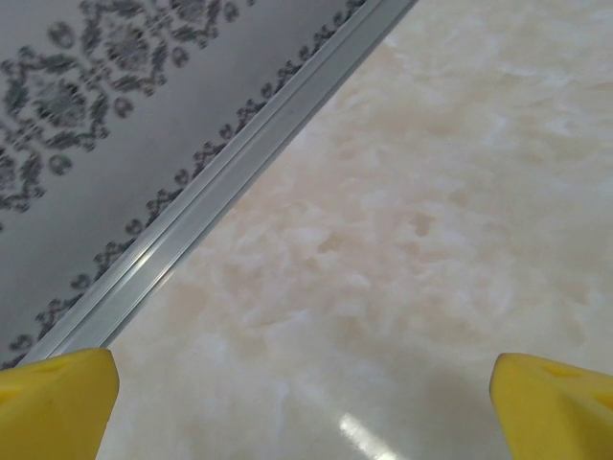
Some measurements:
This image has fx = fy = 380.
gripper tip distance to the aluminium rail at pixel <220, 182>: 0.217 m
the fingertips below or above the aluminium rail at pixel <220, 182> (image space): below
